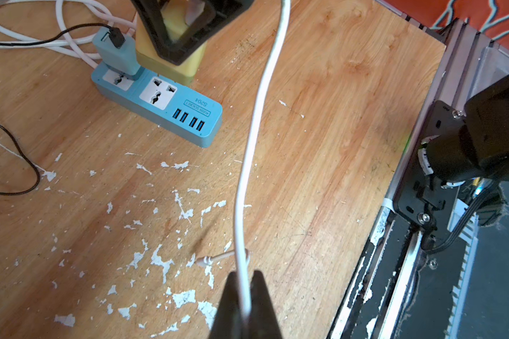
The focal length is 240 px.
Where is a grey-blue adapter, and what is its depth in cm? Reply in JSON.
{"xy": [115, 51], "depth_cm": 25.2}
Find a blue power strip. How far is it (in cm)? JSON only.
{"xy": [157, 102], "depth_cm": 28.8}
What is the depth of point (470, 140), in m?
0.282
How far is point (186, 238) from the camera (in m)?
0.271
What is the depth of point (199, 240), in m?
0.272
